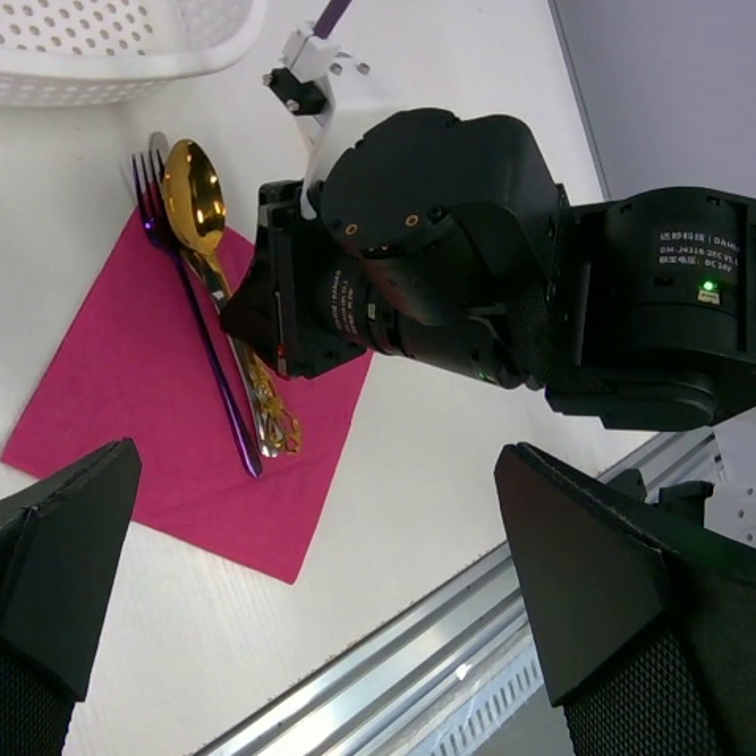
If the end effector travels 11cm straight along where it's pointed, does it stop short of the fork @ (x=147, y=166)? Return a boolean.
true
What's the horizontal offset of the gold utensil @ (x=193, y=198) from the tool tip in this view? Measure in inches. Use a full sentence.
With respect to the gripper tips, the lateral displacement of the gold utensil @ (x=193, y=198) is 3.0in to the left.
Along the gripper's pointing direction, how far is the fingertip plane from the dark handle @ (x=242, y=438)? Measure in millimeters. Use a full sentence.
Along where the gripper points, the separation between its tips and the dark handle @ (x=242, y=438) is 148mm.
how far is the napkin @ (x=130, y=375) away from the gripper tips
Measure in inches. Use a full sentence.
The separation between the fingertips and the napkin @ (x=130, y=375) measures 9.8in.
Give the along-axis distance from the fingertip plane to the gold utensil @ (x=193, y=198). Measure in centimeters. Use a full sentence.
In the gripper's forward direction, the gap from the tips to the gold utensil @ (x=193, y=198) measures 23.7cm.
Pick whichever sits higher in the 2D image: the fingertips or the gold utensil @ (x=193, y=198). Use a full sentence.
In the 2D image, the gold utensil @ (x=193, y=198) appears higher than the fingertips.
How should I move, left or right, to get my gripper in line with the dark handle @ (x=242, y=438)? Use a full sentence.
Relative to my fingers, the dark handle @ (x=242, y=438) is on my left.
